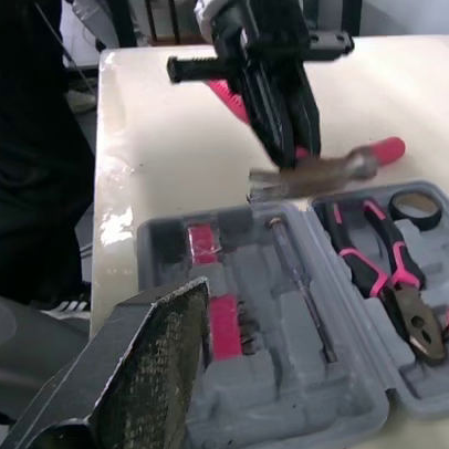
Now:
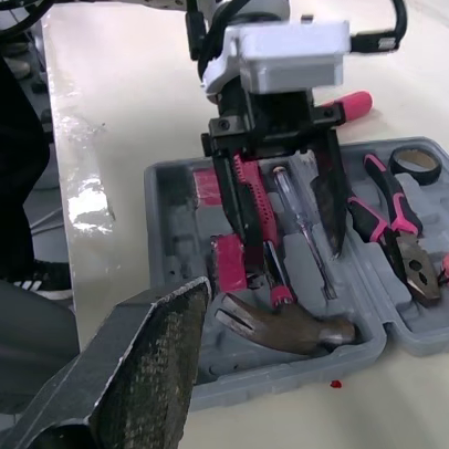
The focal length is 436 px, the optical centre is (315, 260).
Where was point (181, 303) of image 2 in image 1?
on the gripper
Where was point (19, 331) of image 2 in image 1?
[45, 357]
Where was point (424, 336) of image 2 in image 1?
[429, 403]
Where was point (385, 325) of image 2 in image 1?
[387, 392]
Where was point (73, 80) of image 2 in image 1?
[119, 120]
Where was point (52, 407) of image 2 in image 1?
on the gripper
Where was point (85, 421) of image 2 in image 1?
on the gripper
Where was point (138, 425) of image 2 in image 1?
on the gripper
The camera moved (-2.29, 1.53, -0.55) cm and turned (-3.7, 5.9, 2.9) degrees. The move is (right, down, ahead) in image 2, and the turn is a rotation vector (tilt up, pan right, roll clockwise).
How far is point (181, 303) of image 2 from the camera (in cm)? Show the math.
Same point in image 1: it moves with the camera, so can't triangulate
Depth by eye ~ 8.4 cm
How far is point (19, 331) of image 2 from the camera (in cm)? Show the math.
Same point in image 1: (45, 357)
Lens distortion: small
Corrected for the turn = (45, 357) rotated by (3.7, -5.9, -2.9) degrees = (-12, 349)
Disparity in x = -12 - 19 = -31 px
Pixels from centre = -12 - 315 = -327 px
Depth = (focal length * move right - pixels from centre * move ahead) / disparity = (436 * (-2.29) - (-327) * (-0.55)) / (-31) = (-998.44 - 179.85) / (-31) = -1178.29 / (-31) = 38.0 cm
